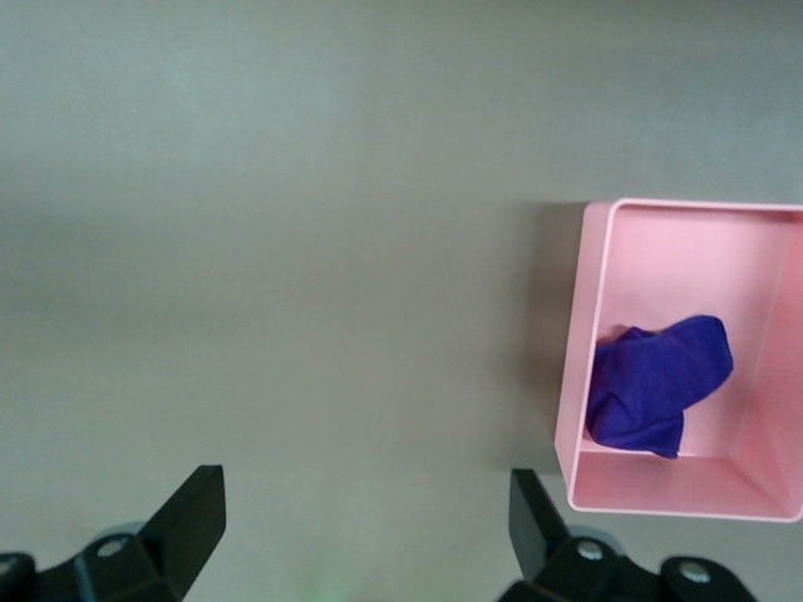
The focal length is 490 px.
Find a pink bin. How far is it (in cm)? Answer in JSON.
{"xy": [580, 364], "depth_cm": 49.7}
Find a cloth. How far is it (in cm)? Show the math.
Position in the image: (659, 383)
Endpoints: (647, 450), (670, 326)
Size in pixels = sqrt((670 - 647)^2 + (450 - 326)^2) = 126 px
Actual size: about 14.8 cm
Distance = focal length * actual size / size in pixels = 490 * 14.8 / 126 = 57.6 cm
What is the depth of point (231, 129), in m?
0.513
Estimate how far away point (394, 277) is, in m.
0.545
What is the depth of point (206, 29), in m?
0.488
